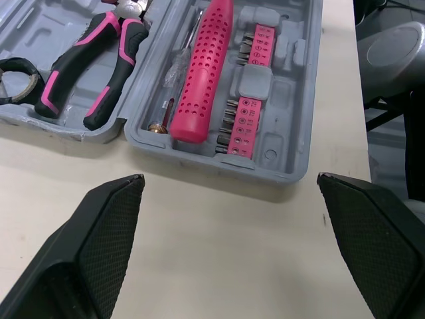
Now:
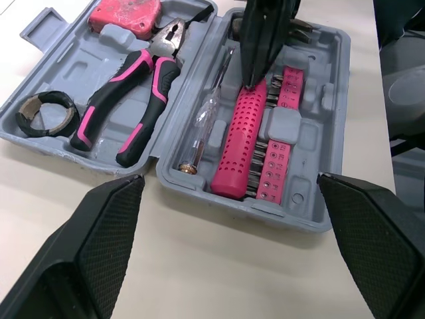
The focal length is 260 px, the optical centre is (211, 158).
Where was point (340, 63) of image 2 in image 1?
[312, 19]
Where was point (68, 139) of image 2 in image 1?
[33, 106]
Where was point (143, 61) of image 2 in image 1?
[109, 23]
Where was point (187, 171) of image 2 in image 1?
[157, 131]
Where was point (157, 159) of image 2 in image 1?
[125, 121]
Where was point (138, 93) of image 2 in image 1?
[105, 58]
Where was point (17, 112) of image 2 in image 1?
out of view
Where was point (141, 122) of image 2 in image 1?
[108, 85]
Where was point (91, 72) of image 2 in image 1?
[55, 38]
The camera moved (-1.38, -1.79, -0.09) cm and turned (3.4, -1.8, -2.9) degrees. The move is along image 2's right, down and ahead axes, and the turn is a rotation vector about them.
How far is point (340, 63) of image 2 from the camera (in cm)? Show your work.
Same point in image 1: (312, 19)
Lens distortion: small
With the camera's turn undone = (312, 19) rotated by (-3.4, 1.8, 2.9) degrees = (325, 42)
Shift in y = 42 - 63 = -21 px
Pixels from centre = 42 - 158 = -116 px
Depth = (focal length * move down - pixels from centre * move ahead) / shift = (260 * (-1.79) - (-116) * (-0.09)) / (-21) = (-465.4 - 10.44) / (-21) = -475.84 / (-21) = 22.7 cm
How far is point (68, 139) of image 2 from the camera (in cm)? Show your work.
Same point in image 1: (33, 106)
Lens distortion: small
With the camera's turn undone = (33, 106) rotated by (-3.4, 1.8, 2.9) degrees = (49, 114)
Shift in y = 114 - 139 = -25 px
Pixels from centre = 114 - 158 = -44 px
Depth = (focal length * move down - pixels from centre * move ahead) / shift = (260 * (-1.79) - (-44) * (-0.09)) / (-25) = (-465.4 - 3.96) / (-25) = -469.36 / (-25) = 18.8 cm
